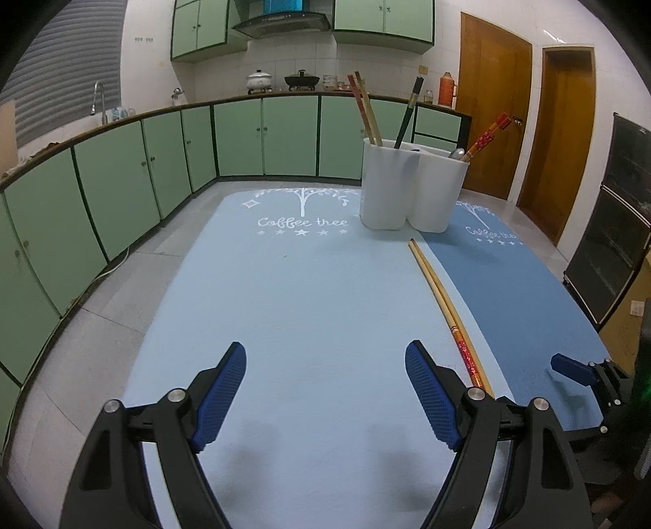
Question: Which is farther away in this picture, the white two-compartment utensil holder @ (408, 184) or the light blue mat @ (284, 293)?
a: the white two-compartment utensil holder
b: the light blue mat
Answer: a

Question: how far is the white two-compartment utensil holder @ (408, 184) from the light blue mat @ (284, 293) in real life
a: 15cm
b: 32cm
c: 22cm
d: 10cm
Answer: c

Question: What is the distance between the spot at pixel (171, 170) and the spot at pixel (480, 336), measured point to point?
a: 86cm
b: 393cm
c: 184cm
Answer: c

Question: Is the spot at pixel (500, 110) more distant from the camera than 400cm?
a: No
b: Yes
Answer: a

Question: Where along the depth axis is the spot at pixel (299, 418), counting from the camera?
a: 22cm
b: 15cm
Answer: b

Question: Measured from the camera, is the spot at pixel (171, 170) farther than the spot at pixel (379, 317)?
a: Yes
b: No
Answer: a

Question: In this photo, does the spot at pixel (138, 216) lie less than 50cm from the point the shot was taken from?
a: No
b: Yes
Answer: a

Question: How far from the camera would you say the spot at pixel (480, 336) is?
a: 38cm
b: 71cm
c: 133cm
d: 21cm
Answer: d

